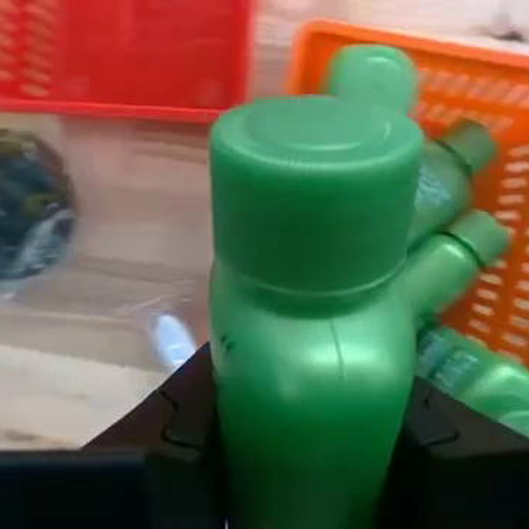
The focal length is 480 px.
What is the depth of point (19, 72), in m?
0.207
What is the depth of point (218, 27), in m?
0.224
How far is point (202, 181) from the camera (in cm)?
23.1
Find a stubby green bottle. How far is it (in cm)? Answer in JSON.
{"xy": [313, 153], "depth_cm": 5.0}
